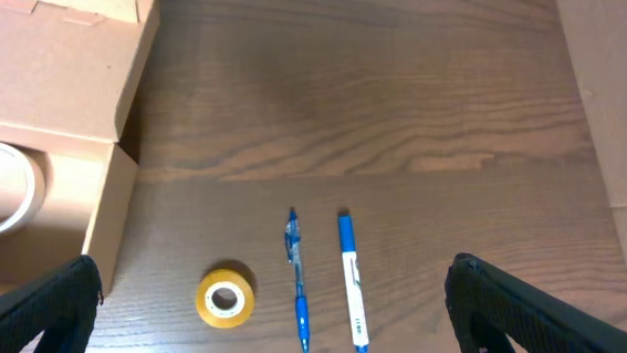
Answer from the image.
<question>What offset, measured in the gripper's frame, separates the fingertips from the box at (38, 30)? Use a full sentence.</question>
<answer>Reaching the box at (38, 30) means the fingers travel 8.3 in left, 1.5 in up and 10.3 in forward.</answer>
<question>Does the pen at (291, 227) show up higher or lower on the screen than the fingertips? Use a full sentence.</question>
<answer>In the image, the pen at (291, 227) appears higher than the fingertips.</answer>
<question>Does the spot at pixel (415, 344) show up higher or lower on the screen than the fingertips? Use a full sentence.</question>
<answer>The spot at pixel (415, 344) is lower in the 2D image.</answer>
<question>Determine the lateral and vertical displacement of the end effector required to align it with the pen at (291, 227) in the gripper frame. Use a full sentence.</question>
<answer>The in-plane displacement from the gripper axis to the pen at (291, 227) amounts to 0.8 in right and 6.5 in down.</answer>
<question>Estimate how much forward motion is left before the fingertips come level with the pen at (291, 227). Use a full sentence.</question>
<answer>In the gripper's forward direction, the gap from the tips to the pen at (291, 227) measures 9.8 in.</answer>
